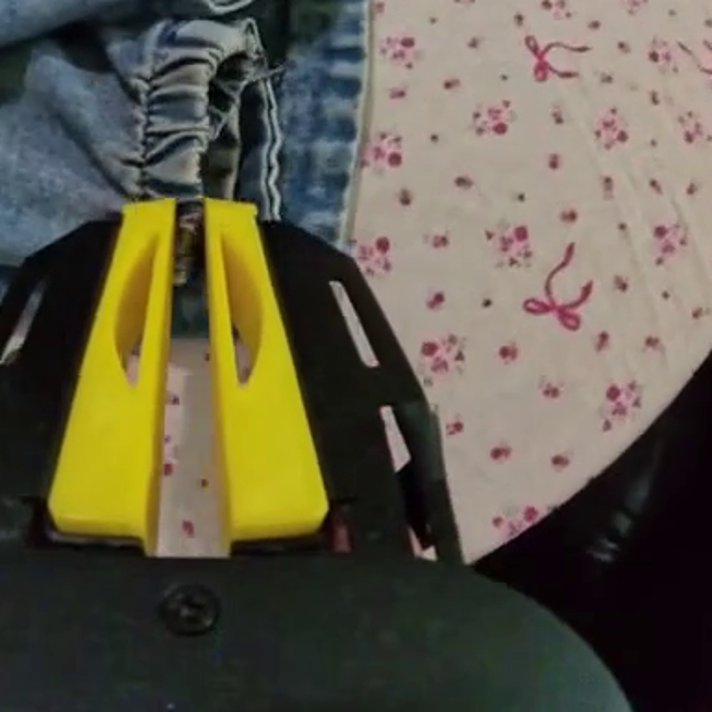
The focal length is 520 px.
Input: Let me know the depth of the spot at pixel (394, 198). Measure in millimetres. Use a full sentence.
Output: Looking through the camera, the spot at pixel (394, 198) is about 246 mm away.
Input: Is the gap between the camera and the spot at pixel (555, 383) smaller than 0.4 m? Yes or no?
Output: yes
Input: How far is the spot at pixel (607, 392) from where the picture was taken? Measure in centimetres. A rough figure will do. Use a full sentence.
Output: Along the camera's viewing axis, the spot at pixel (607, 392) is 24 cm out.
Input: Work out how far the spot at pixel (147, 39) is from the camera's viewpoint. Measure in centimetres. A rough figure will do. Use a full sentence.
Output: The distance from the camera to the spot at pixel (147, 39) is 21 cm.
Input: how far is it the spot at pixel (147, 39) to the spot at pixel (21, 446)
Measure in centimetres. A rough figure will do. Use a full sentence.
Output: The spot at pixel (147, 39) and the spot at pixel (21, 446) sit about 23 cm from each other.
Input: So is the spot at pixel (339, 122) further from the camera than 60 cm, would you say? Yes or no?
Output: no
